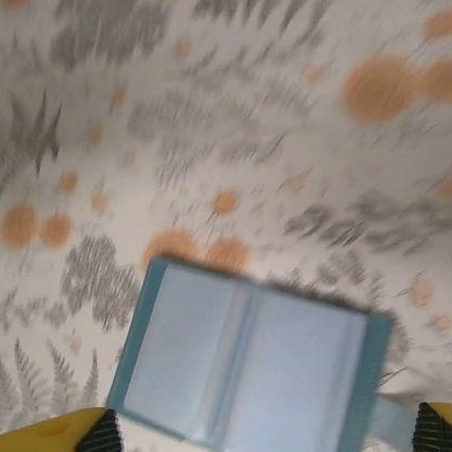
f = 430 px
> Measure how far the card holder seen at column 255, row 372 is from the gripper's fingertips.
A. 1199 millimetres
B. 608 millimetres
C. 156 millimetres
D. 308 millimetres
C
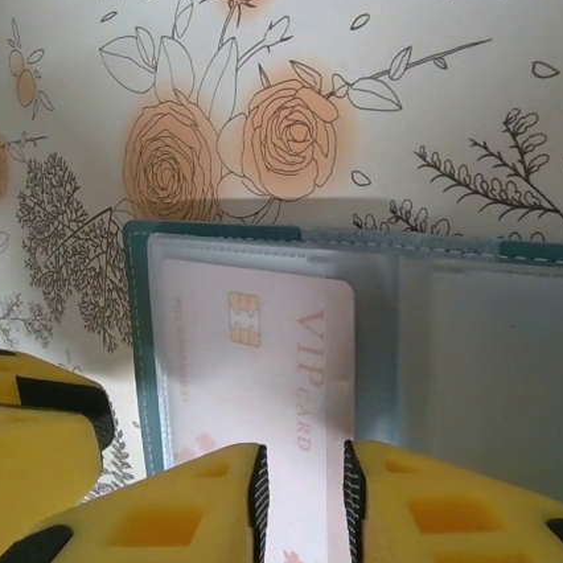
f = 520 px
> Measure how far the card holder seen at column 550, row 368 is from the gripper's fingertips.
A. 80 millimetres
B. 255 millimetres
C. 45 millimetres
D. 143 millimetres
C
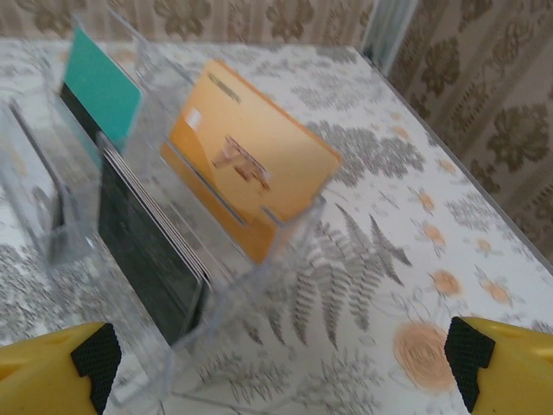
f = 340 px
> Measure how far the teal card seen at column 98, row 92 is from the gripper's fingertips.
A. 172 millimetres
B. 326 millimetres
A
